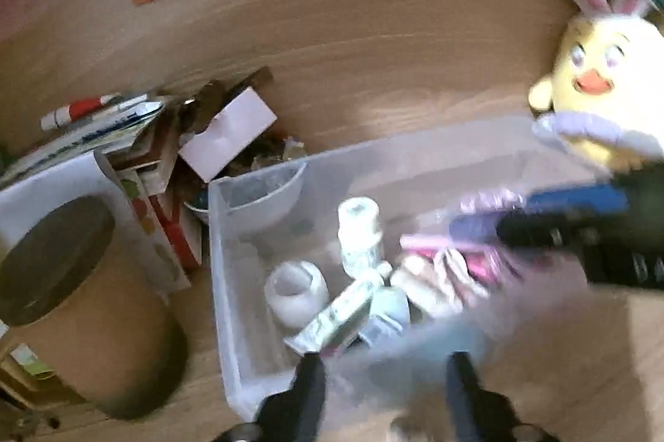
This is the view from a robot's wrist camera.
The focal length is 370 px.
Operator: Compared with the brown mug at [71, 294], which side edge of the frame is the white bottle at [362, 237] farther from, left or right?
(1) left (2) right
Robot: 1
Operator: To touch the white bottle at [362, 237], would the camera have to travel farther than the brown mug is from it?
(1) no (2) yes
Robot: 2
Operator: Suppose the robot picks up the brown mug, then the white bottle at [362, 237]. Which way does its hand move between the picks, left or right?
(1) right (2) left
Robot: 1
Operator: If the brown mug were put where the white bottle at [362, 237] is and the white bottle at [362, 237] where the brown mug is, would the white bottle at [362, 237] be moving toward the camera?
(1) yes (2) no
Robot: 1
